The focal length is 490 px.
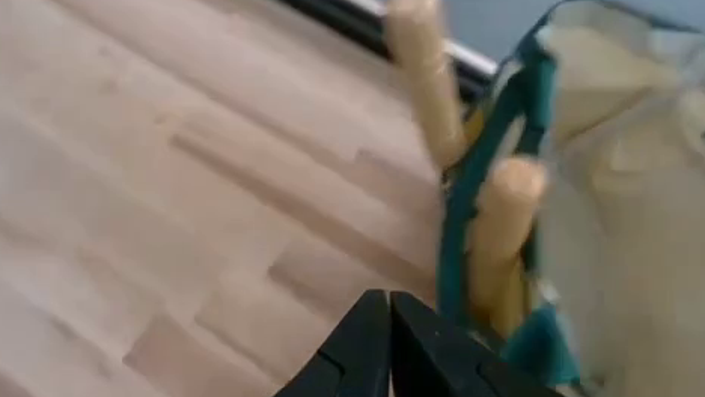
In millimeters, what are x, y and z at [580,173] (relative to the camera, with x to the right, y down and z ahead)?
(154, -16, 330)

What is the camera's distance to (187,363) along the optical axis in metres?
0.299

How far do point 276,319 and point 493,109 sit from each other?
18.5 cm

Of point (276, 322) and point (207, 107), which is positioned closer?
point (276, 322)

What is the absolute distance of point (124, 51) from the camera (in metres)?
0.371

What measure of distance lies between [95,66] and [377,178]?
0.743ft

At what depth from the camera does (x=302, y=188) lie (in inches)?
13.36

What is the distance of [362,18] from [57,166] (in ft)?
0.795

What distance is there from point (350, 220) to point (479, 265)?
0.153m

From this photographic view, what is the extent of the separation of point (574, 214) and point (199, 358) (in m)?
0.267

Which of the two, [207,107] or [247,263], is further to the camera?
[207,107]

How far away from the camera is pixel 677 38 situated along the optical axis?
21.6 centimetres

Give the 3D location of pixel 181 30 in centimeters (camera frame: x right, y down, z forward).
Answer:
(-13.1, -12.8, 37.8)

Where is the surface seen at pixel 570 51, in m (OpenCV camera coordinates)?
(0.107, -0.072, 0.244)

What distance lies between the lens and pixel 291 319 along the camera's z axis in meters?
0.310

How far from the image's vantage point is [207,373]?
0.297m

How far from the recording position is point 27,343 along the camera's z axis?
0.299 meters

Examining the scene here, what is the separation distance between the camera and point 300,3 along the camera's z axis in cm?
38.1

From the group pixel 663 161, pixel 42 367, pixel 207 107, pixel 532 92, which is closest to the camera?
pixel 532 92

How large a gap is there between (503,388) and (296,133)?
0.306 m

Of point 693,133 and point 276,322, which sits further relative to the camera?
point 276,322

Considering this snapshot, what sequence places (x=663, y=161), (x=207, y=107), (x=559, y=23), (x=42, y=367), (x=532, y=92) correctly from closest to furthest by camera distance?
(x=532, y=92), (x=559, y=23), (x=663, y=161), (x=42, y=367), (x=207, y=107)

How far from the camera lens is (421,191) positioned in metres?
0.341
